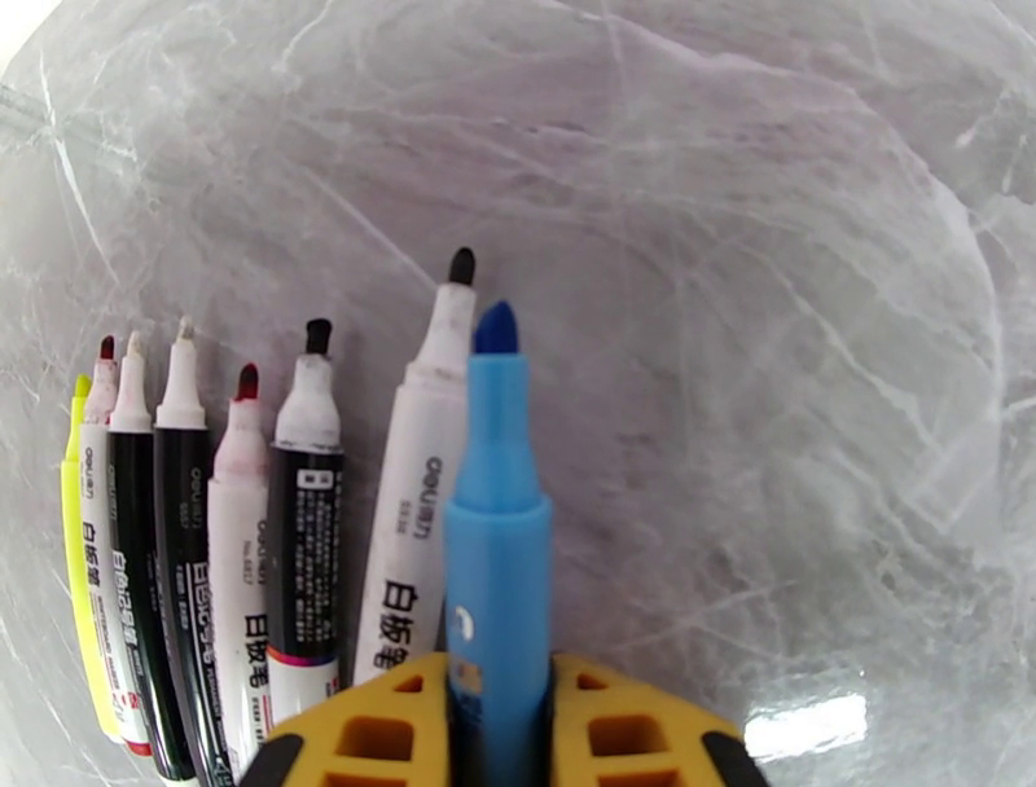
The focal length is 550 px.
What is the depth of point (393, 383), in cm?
10.7
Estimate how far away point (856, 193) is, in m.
0.085
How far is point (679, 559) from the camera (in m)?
0.092
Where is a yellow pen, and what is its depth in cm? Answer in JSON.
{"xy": [70, 465], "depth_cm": 11.8}
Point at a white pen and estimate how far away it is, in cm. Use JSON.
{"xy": [429, 410], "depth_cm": 9.1}
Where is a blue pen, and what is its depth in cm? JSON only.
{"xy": [497, 511], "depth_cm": 6.6}
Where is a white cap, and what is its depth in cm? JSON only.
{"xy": [131, 416], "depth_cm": 11.4}
